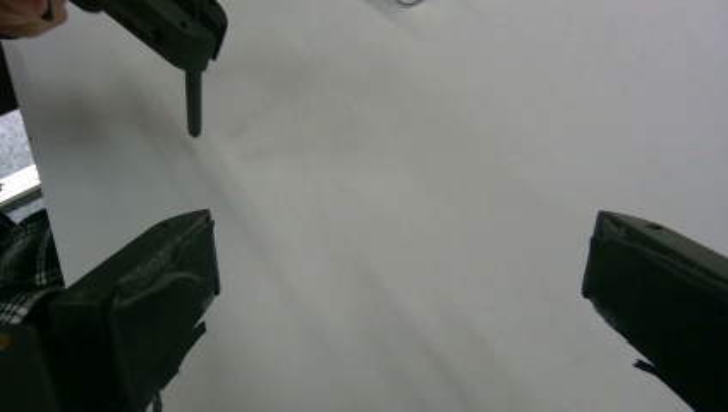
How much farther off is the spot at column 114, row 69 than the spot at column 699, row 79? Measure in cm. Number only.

4.1

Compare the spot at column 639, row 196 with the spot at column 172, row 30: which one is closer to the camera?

spot at column 172, row 30

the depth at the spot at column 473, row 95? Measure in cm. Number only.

25.9

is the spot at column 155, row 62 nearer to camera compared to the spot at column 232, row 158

No.

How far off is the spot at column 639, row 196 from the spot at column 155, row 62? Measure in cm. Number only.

35.2

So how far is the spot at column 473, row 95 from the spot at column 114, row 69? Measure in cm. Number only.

27.9

